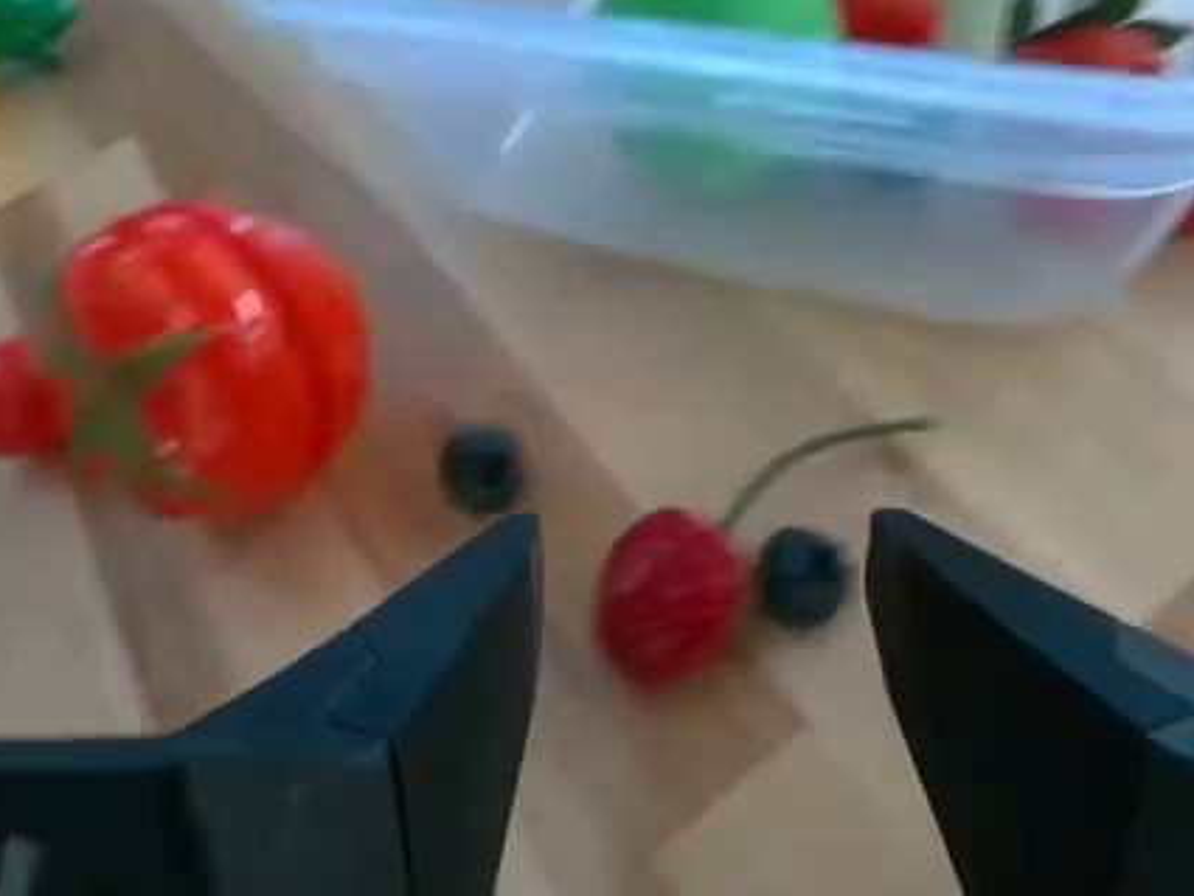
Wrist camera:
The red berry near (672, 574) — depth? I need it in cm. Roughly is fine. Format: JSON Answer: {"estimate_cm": 14}
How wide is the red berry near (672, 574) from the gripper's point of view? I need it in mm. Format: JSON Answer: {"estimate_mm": 22}
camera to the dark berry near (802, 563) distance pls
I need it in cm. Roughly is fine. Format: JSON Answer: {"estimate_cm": 14}
